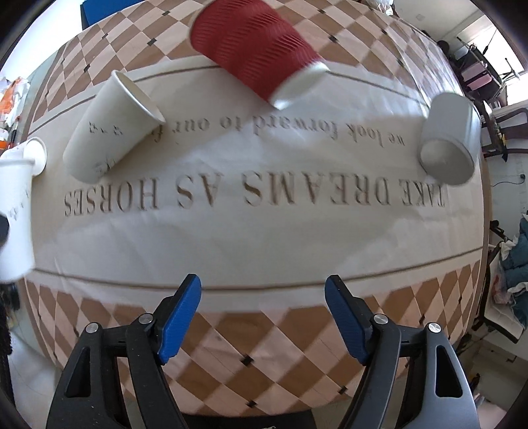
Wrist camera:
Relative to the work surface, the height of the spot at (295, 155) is 0 centimeters.
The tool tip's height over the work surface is 4 centimeters.
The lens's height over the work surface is 17 centimeters.
